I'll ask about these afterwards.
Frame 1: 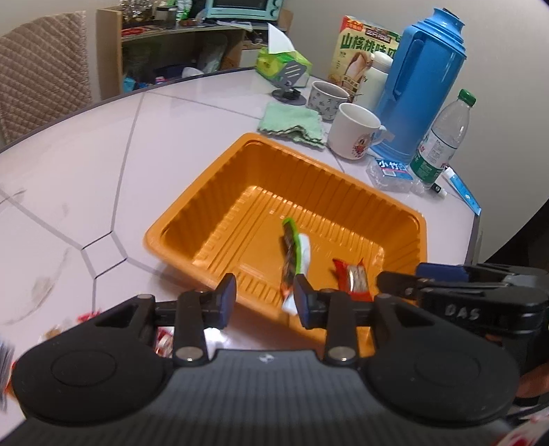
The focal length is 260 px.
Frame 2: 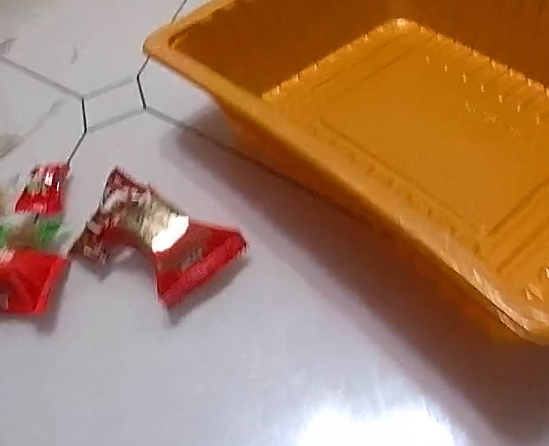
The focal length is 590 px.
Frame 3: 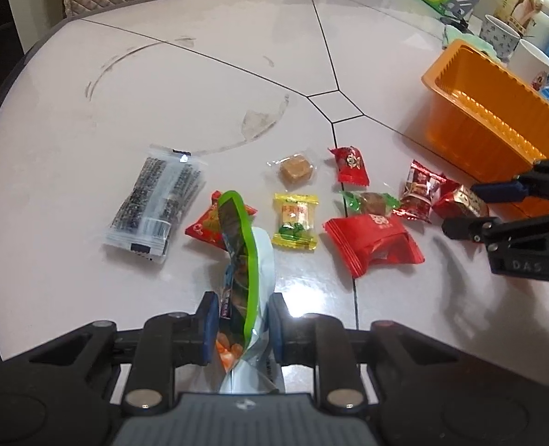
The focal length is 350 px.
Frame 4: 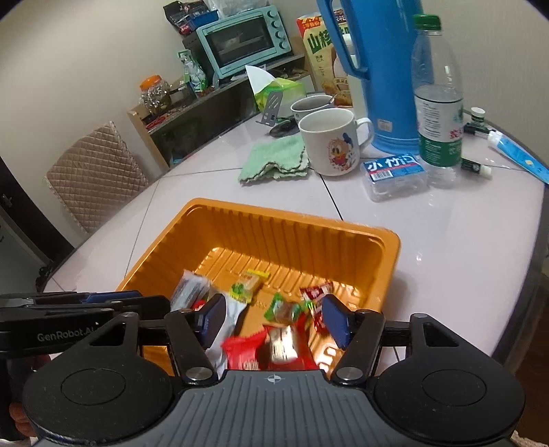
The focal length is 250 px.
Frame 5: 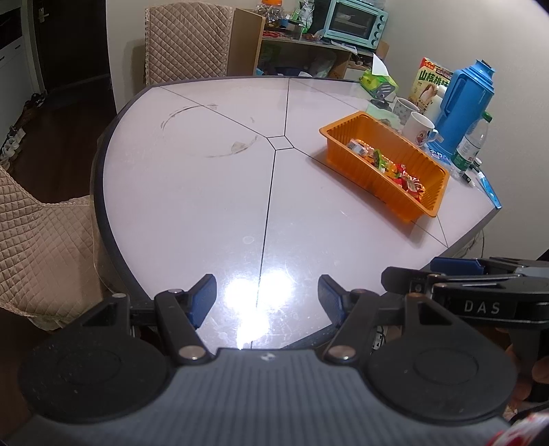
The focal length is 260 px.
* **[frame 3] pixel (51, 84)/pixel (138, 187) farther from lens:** pixel (51, 84)
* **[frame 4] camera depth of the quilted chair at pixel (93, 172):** 0.95 m
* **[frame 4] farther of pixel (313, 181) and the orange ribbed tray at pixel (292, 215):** pixel (313, 181)
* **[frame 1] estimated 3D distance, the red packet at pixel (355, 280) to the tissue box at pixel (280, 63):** 0.56 m
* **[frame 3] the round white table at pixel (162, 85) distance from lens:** 0.33 m
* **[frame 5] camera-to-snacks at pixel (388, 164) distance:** 0.54 m
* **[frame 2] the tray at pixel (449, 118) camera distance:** 0.34 m
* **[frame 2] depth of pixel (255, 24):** 0.36 m
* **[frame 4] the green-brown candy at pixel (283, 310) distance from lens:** 0.24 m
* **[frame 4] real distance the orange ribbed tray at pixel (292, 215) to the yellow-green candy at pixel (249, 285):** 0.09 m
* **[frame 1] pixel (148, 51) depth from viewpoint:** 1.01 m
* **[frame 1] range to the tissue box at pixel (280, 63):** 0.57 m
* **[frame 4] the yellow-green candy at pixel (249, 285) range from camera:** 0.28 m
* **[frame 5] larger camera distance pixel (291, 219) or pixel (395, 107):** pixel (395, 107)
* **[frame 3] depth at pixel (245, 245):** 0.15 m
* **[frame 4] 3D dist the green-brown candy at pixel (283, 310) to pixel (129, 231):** 0.42 m
